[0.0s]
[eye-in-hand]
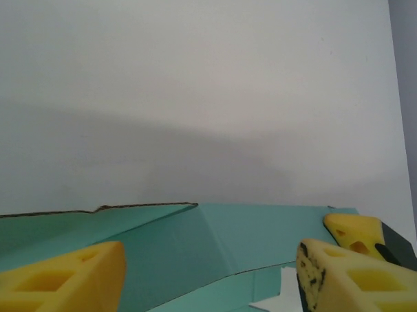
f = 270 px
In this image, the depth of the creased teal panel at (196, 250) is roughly 13 cm.
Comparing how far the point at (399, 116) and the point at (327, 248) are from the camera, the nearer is the point at (327, 248).
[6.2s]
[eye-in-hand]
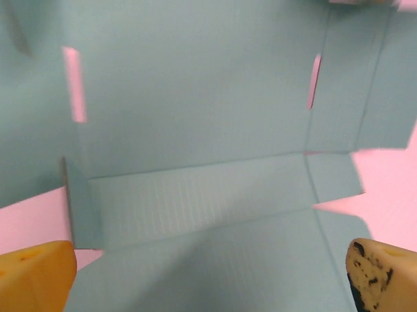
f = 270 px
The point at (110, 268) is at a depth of 18 cm.
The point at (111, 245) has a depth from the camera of 19 cm.
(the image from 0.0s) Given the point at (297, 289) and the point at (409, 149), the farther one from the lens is the point at (409, 149).
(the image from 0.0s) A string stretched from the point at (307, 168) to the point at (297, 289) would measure 15 cm.
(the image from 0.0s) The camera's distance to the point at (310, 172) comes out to 36 cm.
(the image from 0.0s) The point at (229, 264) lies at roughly 13 cm from the camera.
